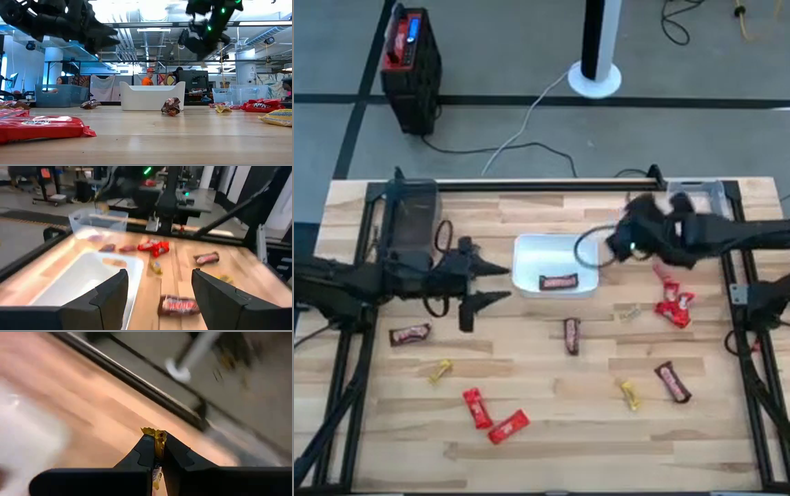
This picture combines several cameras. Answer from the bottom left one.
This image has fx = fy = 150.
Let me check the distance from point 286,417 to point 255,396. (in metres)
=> about 0.465 m
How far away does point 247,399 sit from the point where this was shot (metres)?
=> about 1.708 m
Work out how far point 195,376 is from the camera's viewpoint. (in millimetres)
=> about 1643 mm
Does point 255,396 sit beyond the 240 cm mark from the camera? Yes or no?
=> no
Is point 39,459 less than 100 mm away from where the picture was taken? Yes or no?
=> no
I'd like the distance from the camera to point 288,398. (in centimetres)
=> about 191.7 cm
